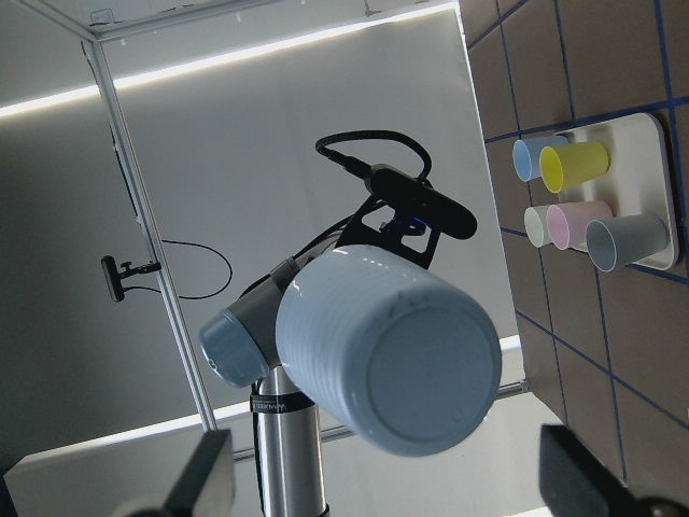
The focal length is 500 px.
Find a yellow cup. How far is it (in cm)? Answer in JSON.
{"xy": [571, 164], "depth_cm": 77.5}
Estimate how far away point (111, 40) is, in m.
1.271
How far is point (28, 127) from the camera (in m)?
2.358
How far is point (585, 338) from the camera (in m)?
1.020
